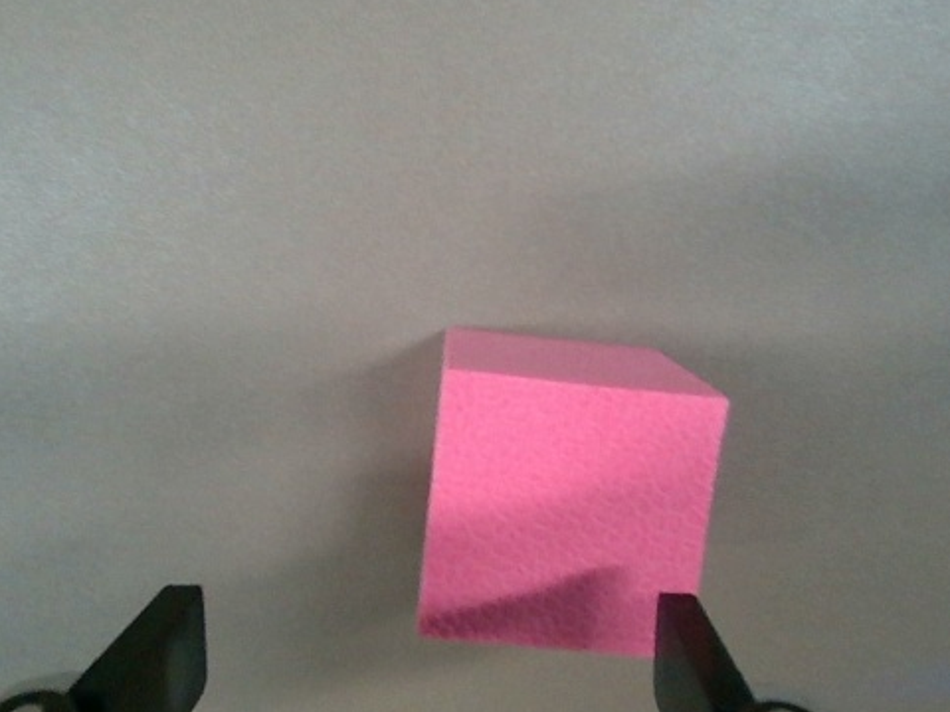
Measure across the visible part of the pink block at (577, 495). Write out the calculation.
Physical size ~ 5.8 cm
Opposite edges: (431, 481), (709, 509)
Size in the image = sqrt((709 - 431)**2 + (509 - 481)**2) = 279 px
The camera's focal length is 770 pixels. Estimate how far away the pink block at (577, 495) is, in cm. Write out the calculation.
Distance = focal length * physical size / size in the image = 770 * 5.8 / 279 = 16.0 cm
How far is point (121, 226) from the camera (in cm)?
20.5
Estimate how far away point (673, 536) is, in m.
0.159
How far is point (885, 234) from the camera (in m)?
0.209
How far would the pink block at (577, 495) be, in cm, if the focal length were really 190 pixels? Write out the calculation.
Distance = focal length * physical size / size in the image = 190 * 5.8 / 279 = 3.9 cm
